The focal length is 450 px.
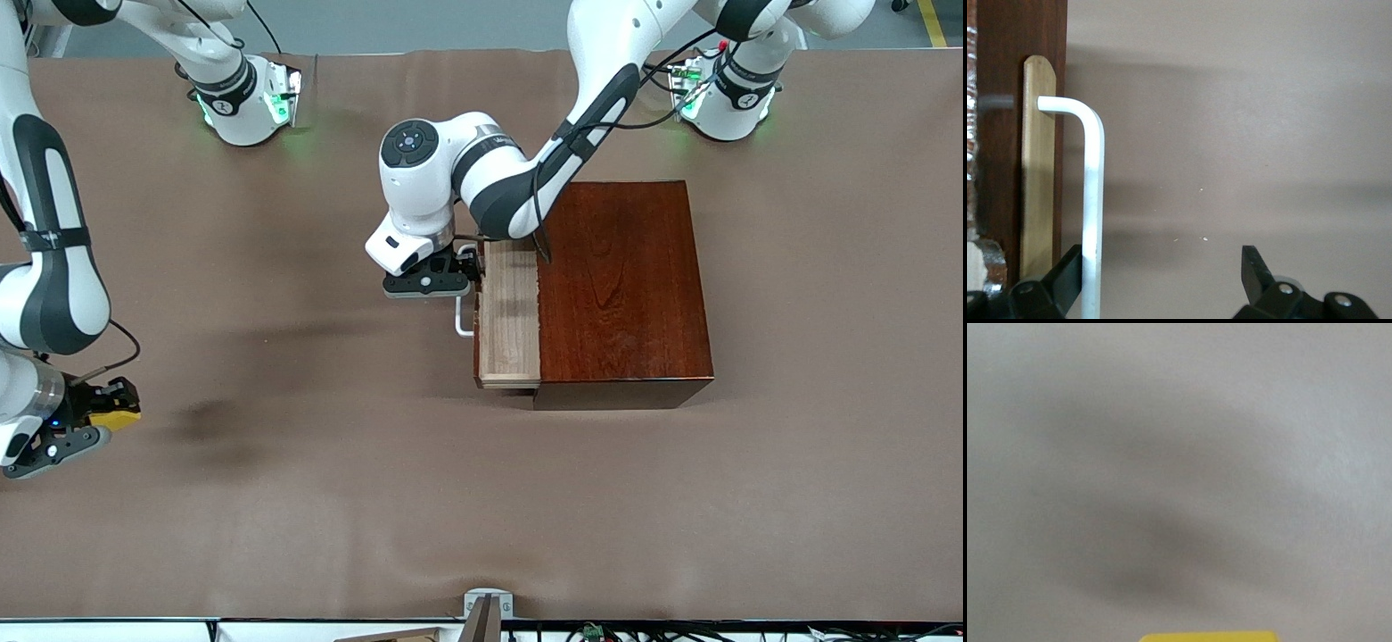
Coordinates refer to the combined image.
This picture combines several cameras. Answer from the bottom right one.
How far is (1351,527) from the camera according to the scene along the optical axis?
0.924ft

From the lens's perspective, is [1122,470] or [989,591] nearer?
[1122,470]

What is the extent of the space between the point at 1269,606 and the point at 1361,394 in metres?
0.149

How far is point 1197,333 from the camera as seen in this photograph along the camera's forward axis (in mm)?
284

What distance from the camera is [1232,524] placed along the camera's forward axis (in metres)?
0.292

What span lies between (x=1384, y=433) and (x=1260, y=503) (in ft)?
0.294

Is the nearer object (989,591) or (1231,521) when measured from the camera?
(1231,521)

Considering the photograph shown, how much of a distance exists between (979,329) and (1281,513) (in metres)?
0.220

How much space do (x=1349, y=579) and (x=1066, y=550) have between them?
0.189 metres

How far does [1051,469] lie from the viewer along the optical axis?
12.03 inches

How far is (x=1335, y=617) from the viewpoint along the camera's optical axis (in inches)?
11.35

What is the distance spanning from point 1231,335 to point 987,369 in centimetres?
15.3

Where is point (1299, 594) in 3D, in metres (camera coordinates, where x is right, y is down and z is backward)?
(0.080, 0.075, -0.290)

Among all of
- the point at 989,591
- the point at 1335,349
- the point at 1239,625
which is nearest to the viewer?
the point at 1335,349

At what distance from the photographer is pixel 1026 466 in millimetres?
307

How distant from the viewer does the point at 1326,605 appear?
28.8 cm

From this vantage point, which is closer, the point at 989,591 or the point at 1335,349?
the point at 1335,349

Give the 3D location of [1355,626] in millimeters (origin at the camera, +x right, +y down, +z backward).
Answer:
(119, 97, -287)

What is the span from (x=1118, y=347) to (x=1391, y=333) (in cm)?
16.7

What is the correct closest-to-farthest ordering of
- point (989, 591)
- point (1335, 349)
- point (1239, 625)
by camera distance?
point (1335, 349) → point (1239, 625) → point (989, 591)

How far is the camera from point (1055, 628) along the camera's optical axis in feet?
1.035

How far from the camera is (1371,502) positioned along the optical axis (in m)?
0.278

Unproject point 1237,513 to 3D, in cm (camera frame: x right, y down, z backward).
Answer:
(3.8, 2.1, -29.1)
